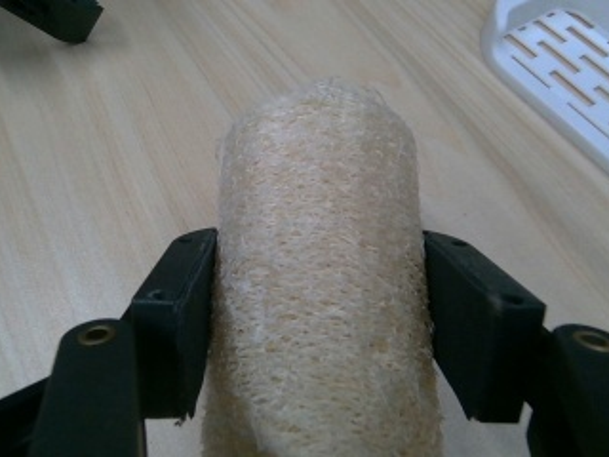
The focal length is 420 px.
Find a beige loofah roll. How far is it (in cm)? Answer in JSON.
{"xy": [322, 383], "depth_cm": 6.0}
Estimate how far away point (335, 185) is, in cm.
7.0
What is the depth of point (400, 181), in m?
0.076
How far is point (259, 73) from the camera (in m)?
0.181
